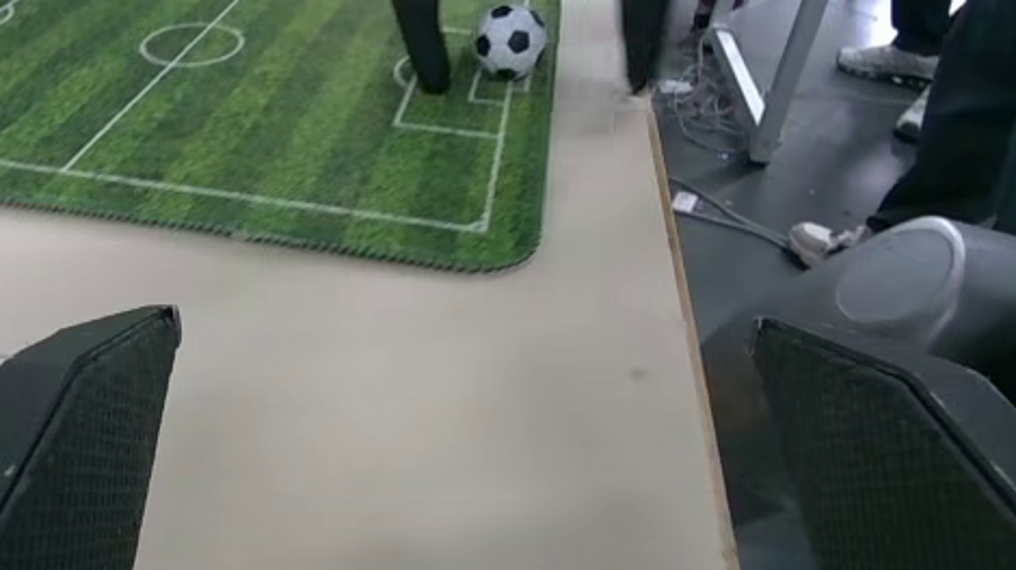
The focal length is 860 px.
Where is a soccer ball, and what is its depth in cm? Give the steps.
Position in the image: (509, 42)
Edges: (511, 7), (511, 80)
Span in the image = 80 − 7 = 73 px
Real span ≈ 2.2 cm
Depth = focal length × real span ÷ span in the image = 860 × 2.2 ÷ 73 = 25.9 cm
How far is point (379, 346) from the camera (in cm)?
16.9
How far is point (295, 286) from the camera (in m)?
0.182
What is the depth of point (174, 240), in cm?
19.2
